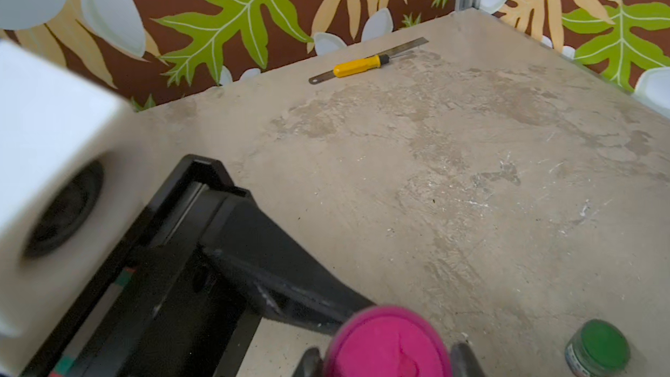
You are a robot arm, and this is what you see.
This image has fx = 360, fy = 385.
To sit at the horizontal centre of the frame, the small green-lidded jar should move left.
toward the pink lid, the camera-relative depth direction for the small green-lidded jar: closer
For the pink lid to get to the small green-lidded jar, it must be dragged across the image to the right.
